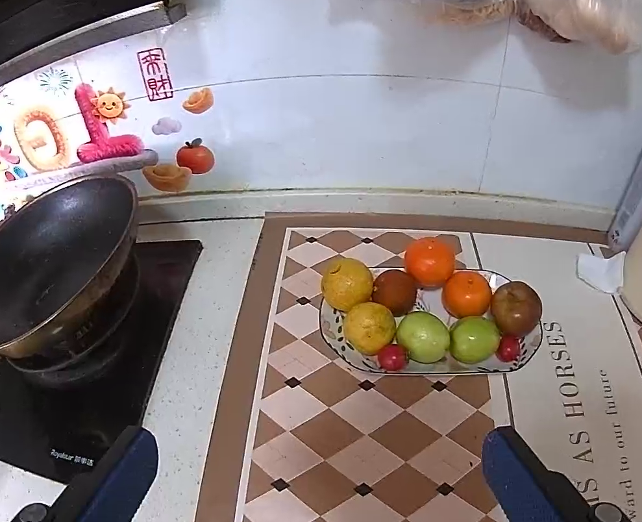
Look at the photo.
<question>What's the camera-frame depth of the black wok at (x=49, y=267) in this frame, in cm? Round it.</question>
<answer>51 centimetres</answer>
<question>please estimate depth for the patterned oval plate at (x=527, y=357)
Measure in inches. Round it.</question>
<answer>16 inches</answer>
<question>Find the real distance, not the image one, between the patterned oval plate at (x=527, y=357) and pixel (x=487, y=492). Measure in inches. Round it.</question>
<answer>6 inches</answer>
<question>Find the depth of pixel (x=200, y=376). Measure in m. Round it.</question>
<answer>0.45 metres</answer>
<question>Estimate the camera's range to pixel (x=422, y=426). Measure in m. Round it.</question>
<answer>0.39 metres</answer>
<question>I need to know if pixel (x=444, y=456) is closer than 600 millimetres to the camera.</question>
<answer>yep</answer>
